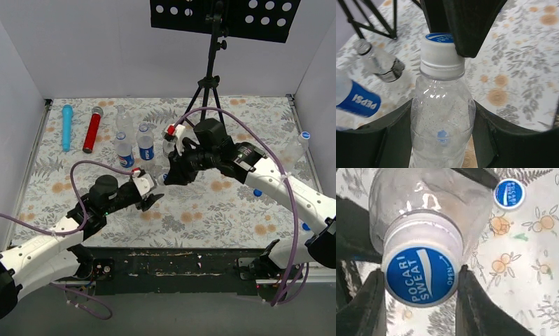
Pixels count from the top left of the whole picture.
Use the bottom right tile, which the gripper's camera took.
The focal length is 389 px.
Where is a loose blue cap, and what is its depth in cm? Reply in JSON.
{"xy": [510, 193], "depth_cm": 35.6}
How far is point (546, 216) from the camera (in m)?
0.359
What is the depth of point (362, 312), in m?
0.099
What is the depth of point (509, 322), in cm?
9.3
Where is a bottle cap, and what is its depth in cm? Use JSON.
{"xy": [421, 274], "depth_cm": 14.0}
